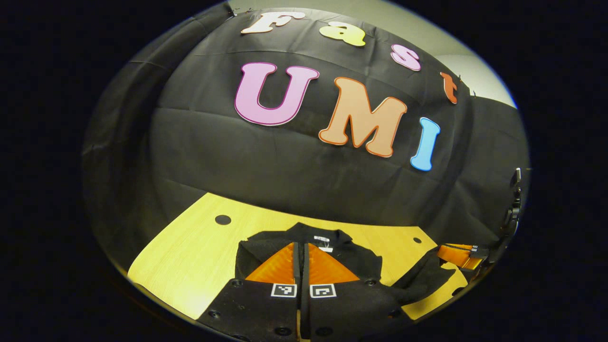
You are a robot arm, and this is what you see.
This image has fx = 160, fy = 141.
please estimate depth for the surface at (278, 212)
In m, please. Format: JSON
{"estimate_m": 0.535}
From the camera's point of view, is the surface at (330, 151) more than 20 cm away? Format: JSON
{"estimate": true}
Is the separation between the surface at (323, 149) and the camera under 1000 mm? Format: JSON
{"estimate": true}
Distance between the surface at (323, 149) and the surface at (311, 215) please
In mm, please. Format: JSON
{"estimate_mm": 306}
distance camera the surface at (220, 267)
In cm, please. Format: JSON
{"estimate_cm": 22.6}
